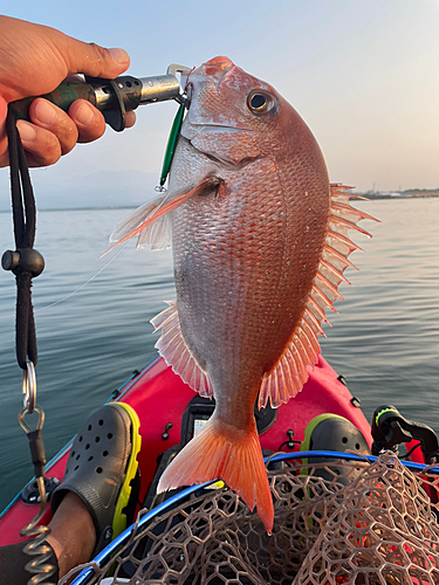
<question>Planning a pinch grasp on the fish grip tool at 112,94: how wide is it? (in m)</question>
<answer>0.047 m</answer>
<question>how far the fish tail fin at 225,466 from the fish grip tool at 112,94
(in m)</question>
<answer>0.342 m</answer>
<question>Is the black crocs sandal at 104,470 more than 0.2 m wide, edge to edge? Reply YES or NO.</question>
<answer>NO</answer>
